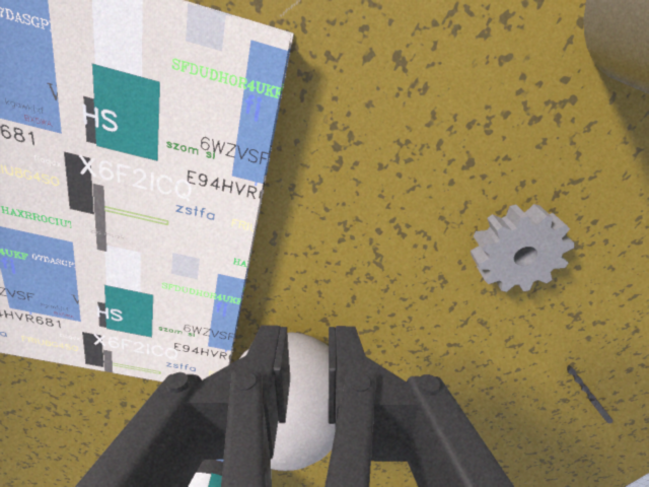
Input: I want the depth gap: how far behind the surface at x=97, y=128 is the surface at x=469, y=194, in inches?
Output: 0.8 inches
Input: how far away is the surface at x=363, y=156 from the camera in this shot
In inches, please.
Output: 5.7 inches
Input: Which sits closer to the camera, the book at x=131, y=180 or the surface at x=575, y=467, in this frame?
Output: the book at x=131, y=180
Input: Order the surface at x=509, y=426 and the surface at x=499, y=84 by distance to the camera: which is closest?
Output: the surface at x=499, y=84
Input: Which would the camera see as farther away: the surface at x=535, y=325 or the gear at x=515, y=237?
Output: the surface at x=535, y=325
Input: Straight-line distance, the surface at x=97, y=128 to the gear at x=515, y=237, in inches?
Output: 6.4 inches
Input: Using depth, how far is the surface at x=509, y=426 from the book at x=131, y=180, in inches?
Output: 9.8 inches
